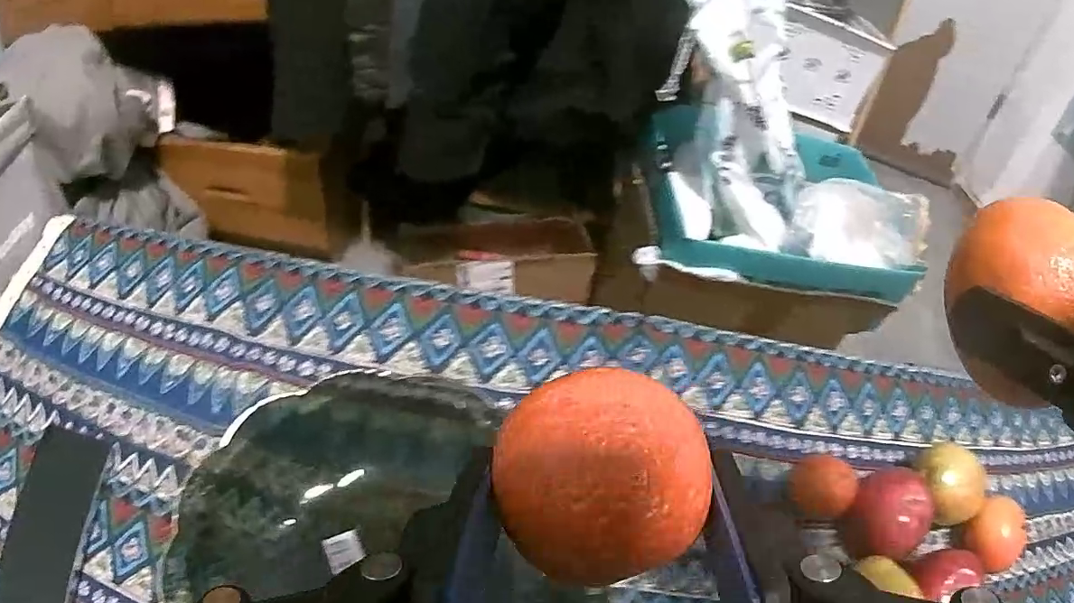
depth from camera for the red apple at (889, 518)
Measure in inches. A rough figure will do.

13 in

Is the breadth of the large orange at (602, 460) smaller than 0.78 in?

No

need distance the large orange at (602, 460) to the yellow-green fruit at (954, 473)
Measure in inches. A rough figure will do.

15 in

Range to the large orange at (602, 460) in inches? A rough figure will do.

4 in

